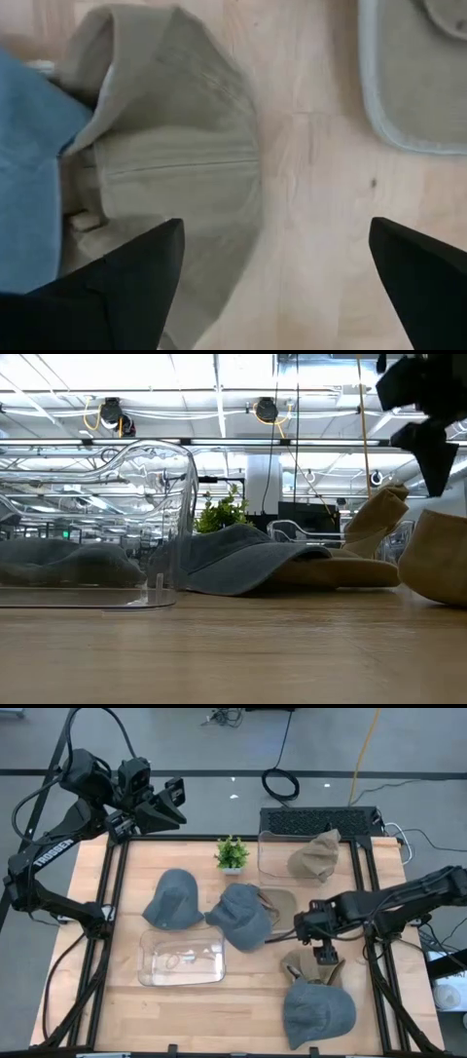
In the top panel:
### Looking at this photo, would you say point (262, 238) is nearer to the camera than point (150, 199)?
no

### Tell me the distance from the camera to the tan hat at (175, 166). [cm] Number only.
19.2

### Depth difference? point (75, 199) vs. point (0, 153). [cm] Number only.
4.9

### What's the distance to point (46, 219) from the camera position? [cm] Number only.
17.4

### Find the distance between point (368, 128) and the camera. [cm] Number only.
20.7

### Camera-to-point (229, 136) range? [cm] Number only.
19.7

